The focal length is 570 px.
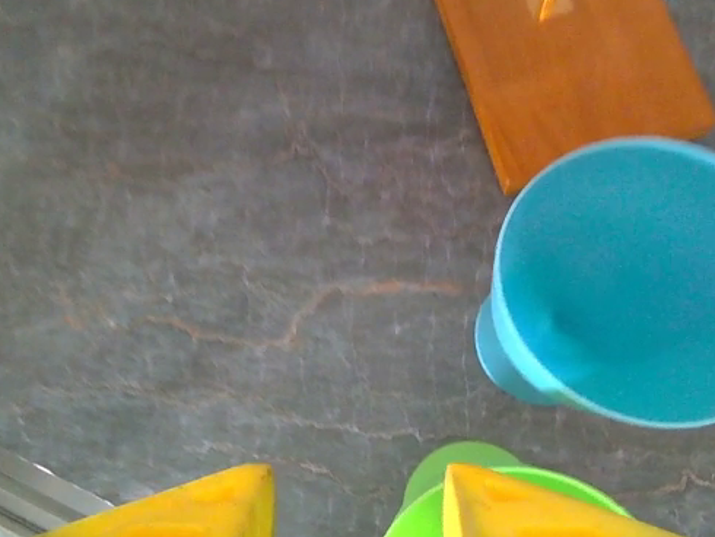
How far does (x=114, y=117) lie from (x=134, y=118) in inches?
0.60

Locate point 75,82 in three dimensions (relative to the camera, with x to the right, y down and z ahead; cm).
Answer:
(-19.8, -13.0, 40.0)

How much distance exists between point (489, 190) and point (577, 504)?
11.08 inches

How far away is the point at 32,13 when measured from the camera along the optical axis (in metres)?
0.418

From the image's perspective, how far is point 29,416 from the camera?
0.348 metres

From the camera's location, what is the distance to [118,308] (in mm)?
356

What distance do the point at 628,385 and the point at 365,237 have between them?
0.184 meters

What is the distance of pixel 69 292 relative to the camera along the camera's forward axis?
0.363 meters

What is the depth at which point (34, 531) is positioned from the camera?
33.4 centimetres

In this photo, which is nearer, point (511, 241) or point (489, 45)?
point (511, 241)

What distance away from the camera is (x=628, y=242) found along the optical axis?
20.5 centimetres

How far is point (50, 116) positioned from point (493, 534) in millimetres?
424

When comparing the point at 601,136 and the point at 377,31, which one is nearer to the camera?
the point at 601,136

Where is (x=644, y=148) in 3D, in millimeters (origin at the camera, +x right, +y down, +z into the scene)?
(84, -35, 166)

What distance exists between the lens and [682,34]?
34.7 centimetres

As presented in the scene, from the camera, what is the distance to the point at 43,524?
333mm

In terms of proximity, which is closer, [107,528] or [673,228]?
[107,528]
